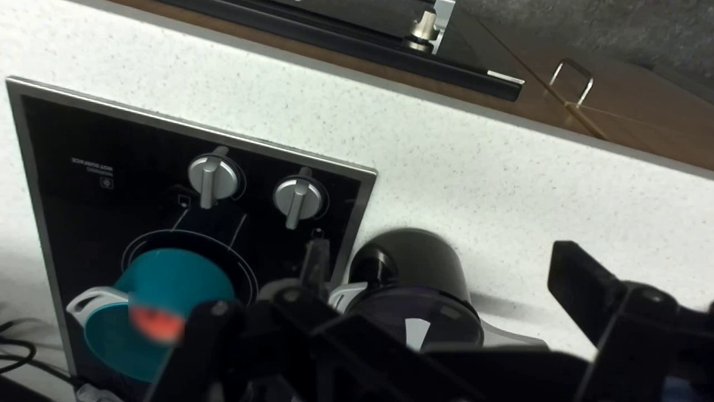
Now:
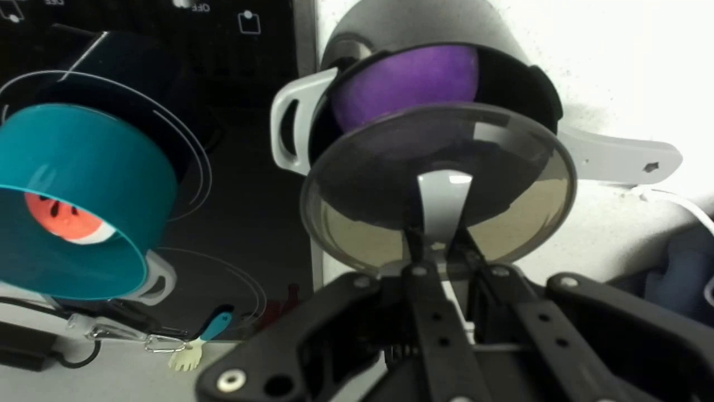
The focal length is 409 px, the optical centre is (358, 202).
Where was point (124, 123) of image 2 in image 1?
[219, 268]
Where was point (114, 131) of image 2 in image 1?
[214, 273]
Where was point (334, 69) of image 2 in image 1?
[366, 283]
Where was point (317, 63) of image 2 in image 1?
[348, 258]
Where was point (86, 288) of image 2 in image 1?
[152, 372]
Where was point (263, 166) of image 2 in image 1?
hidden
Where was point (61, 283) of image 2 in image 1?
[135, 366]
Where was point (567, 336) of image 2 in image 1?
on the gripper
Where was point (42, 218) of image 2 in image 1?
[138, 316]
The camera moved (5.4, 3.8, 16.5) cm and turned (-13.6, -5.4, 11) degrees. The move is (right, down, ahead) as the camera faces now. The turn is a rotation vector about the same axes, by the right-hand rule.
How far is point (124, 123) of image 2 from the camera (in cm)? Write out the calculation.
Same point in image 1: (219, 268)
Lens distortion: small
Corrected for the turn = (219, 268) rotated by (13.6, 5.4, -11) degrees = (268, 191)
Parallax in x = 268 − 124 = 144 px
Pixels from centre = 268 − 358 = -90 px
Depth = (focal length × move right − pixels from centre × move ahead) / parallax = (409 × 5.4 − (-90) × 16.5) / 144 = (2208.6 − (-1485)) / 144 = 3693.6 / 144 = 25.6 cm
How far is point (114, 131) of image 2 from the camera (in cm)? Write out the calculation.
Same point in image 1: (214, 273)
Lens distortion: small
Corrected for the turn = (214, 273) rotated by (13.6, 5.4, -11) degrees = (265, 196)
Parallax in x = 265 − 114 = 151 px
Pixels from centre = 265 − 358 = -93 px
Depth = (focal length × move right − pixels from centre × move ahead) / parallax = (409 × 5.4 − (-93) × 16.5) / 151 = (2208.6 − (-1534.5)) / 151 = 3743.1 / 151 = 24.8 cm
